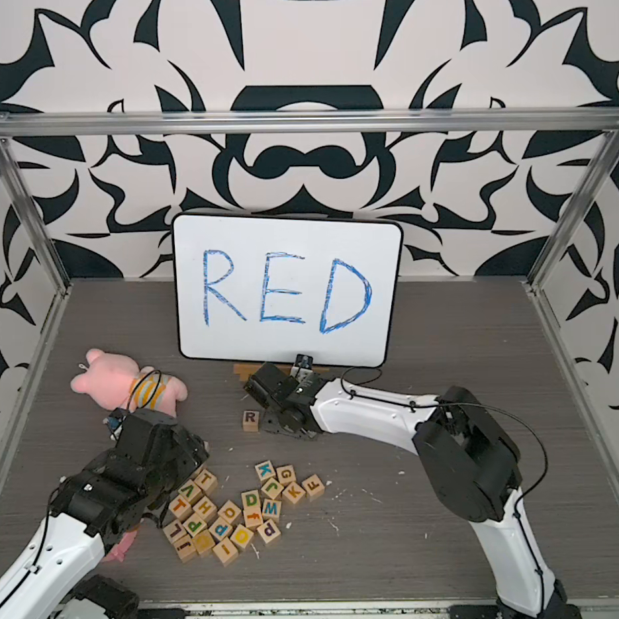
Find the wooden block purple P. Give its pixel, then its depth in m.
(268, 531), 0.830 m
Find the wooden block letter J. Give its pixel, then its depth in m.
(271, 488), 0.877 m
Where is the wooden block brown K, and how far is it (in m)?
(294, 492), 0.872 m
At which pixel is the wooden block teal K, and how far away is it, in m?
(265, 469), 0.898 m
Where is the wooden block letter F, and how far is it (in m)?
(313, 485), 0.878 m
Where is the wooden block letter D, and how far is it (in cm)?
(251, 500), 86.2 cm
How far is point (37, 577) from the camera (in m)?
0.480
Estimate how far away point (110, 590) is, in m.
0.677
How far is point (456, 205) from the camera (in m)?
1.121
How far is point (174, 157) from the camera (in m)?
1.022
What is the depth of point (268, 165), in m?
1.038
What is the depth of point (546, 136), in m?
0.996
